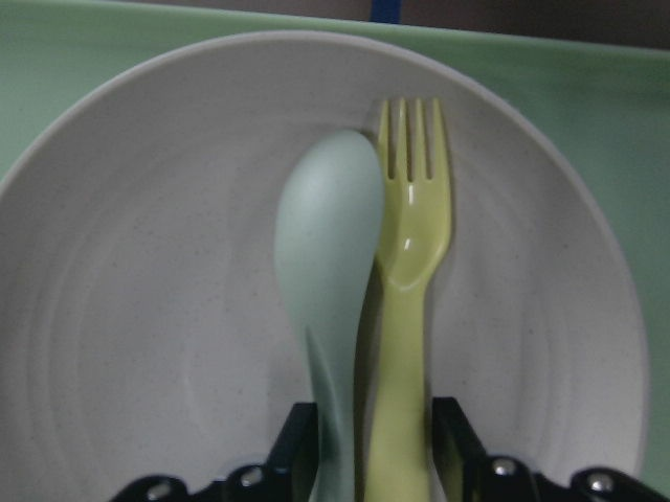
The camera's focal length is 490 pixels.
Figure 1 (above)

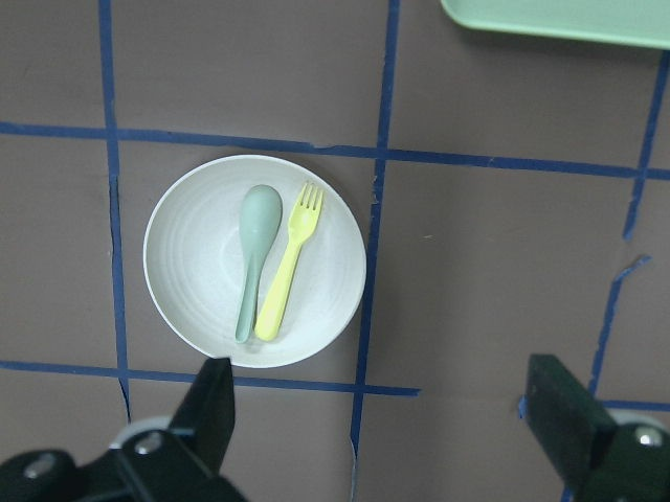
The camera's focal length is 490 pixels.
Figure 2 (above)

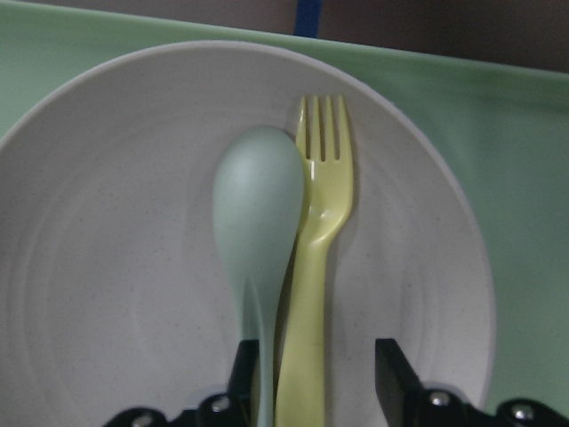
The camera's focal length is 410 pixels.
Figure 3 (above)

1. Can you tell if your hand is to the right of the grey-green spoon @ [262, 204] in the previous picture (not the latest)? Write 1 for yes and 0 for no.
1
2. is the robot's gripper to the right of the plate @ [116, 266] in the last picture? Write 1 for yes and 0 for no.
1
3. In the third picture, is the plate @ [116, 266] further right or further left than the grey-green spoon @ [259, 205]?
Left.
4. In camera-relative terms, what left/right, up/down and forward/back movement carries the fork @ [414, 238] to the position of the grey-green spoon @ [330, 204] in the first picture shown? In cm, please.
2.7 cm left, then 1.0 cm up, then 0.3 cm back.
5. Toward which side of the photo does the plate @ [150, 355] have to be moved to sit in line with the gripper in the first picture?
Right.
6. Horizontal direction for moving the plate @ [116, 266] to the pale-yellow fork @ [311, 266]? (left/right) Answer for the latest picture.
Right.
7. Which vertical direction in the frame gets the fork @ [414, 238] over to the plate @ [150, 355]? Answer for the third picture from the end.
Down.
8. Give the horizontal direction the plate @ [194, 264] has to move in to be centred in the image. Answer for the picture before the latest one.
Right.
